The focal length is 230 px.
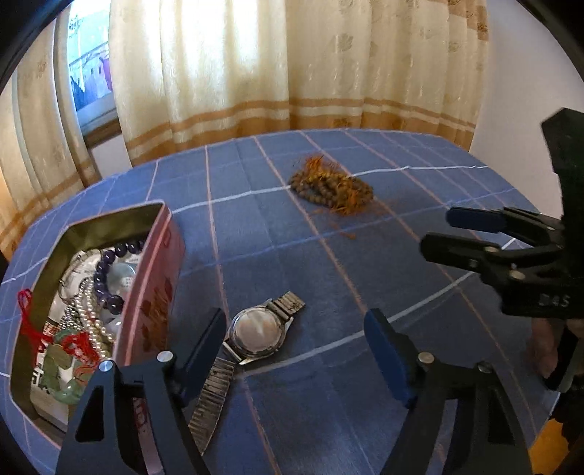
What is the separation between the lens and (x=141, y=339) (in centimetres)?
9.8

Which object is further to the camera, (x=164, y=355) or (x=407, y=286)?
(x=407, y=286)

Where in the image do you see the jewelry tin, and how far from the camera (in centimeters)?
(153, 292), 12.3 centimeters

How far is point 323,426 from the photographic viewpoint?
0.095 m

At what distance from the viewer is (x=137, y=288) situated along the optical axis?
107 millimetres

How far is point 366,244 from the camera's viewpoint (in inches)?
7.48

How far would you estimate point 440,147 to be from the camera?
0.416 m

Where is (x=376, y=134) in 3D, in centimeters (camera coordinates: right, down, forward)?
(17.7, -25.5, 41.4)

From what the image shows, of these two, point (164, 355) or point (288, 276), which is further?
point (288, 276)

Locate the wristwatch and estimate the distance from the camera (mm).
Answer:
(257, 331), 131 mm

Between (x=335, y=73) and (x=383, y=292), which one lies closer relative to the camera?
(x=383, y=292)

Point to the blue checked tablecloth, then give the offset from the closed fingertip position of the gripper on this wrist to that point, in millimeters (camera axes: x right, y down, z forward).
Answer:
[383,256], offset (76, -31, 50)

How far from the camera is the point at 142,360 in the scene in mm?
94

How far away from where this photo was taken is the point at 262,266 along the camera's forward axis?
0.570 ft

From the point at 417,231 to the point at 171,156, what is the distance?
0.398 meters

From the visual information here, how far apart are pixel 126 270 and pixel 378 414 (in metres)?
0.214

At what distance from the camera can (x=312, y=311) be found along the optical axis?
147 mm

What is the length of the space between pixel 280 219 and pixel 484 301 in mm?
208

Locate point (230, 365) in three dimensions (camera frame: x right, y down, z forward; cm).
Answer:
(-3.7, 6.7, 11.7)

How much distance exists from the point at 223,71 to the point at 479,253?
0.718 metres
